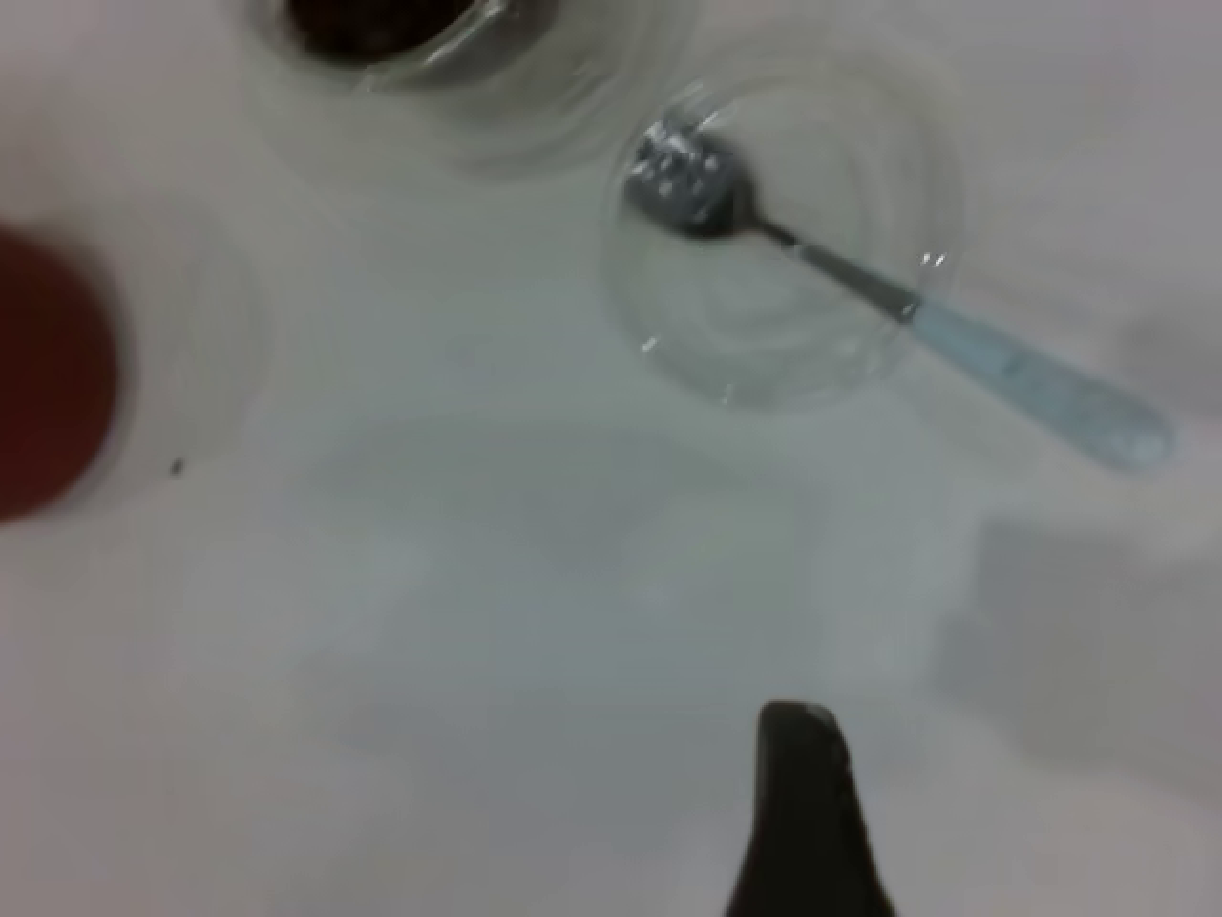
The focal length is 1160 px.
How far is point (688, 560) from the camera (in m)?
0.310
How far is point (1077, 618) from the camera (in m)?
0.277
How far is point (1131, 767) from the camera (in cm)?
27.2
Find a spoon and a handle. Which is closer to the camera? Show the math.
Spoon: at (690, 180), depth: about 30.9 cm
Handle: at (1089, 411), depth: about 27.6 cm
Comparison: 27.6 < 30.9
Closer to the camera: handle
